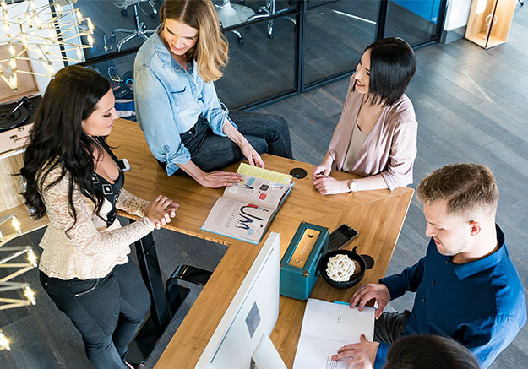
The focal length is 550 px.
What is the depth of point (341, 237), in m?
2.295
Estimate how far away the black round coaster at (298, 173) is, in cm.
266.9
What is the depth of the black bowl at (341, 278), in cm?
212.5
